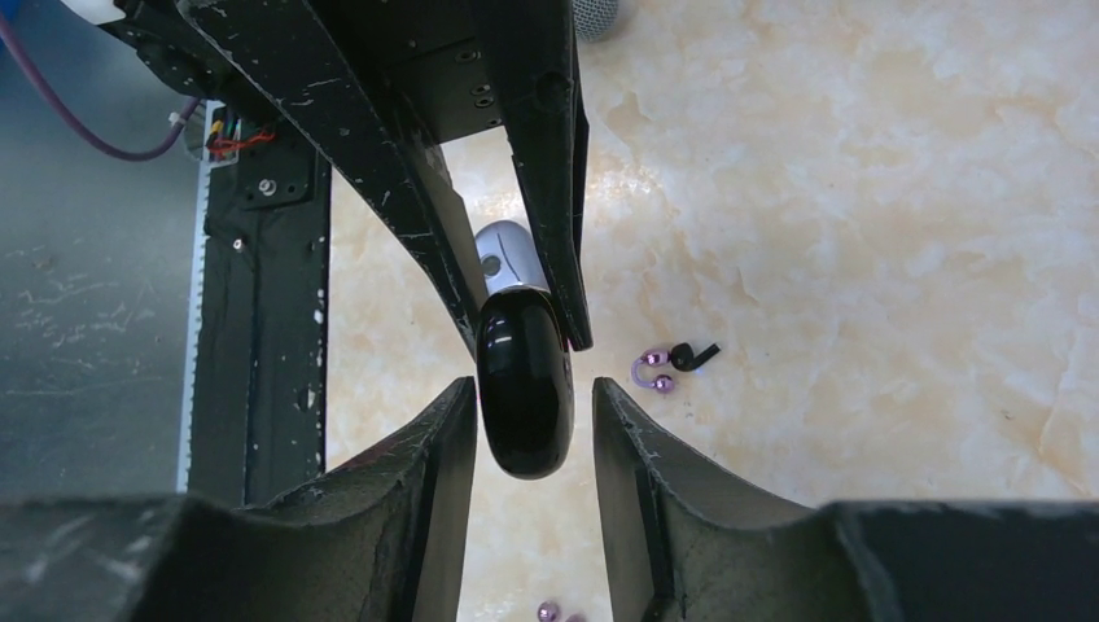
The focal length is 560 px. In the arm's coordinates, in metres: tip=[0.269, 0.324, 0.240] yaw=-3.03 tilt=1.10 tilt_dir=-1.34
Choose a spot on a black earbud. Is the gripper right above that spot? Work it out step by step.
Black earbud: at (684, 362)
Spot straight below the gripper: (534, 392)
Error right in the image ≈ 0.044 m
Error up in the image ≈ 0.034 m
Image right, in the arm's axes = (cos(yaw), sin(yaw)) = (cos(-3.03), sin(-3.03)) = (-0.994, -0.111)
Image up, in the arm's axes = (-sin(yaw), cos(yaw)) = (0.111, -0.994)
Move = error right × image right + error up × image up = 0.044 × (-0.994, -0.111) + 0.034 × (0.111, -0.994) = (-0.040, -0.039) m
New position = tip + move = (0.269, 0.324) + (-0.040, -0.039) = (0.229, 0.285) m
Length of the move = √((-0.040)² + (-0.039)²) = 0.056 m
Lined up (within 0.02 m)? 0.056 ≥ 0.02, so no
